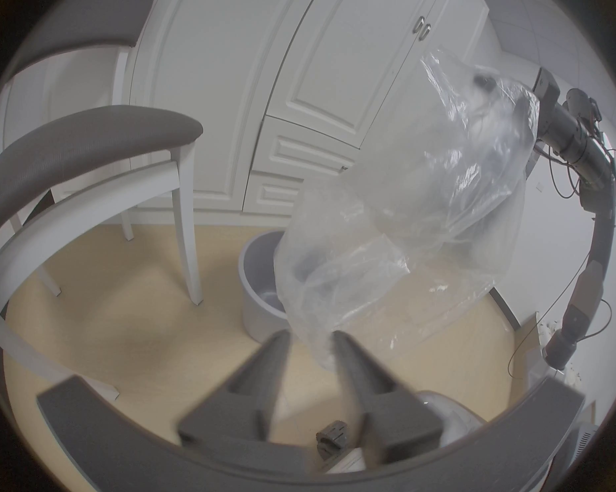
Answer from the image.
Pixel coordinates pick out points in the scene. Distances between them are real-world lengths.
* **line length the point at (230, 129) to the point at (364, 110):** 47.2 centimetres
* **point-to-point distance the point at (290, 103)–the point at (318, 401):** 83.7 centimetres
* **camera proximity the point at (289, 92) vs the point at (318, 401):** the point at (318, 401)
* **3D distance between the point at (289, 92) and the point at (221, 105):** 20.2 centimetres
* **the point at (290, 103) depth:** 42.9 centimetres
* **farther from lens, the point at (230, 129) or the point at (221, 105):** the point at (230, 129)
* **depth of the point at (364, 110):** 51.2 centimetres
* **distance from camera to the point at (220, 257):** 56.2 centimetres
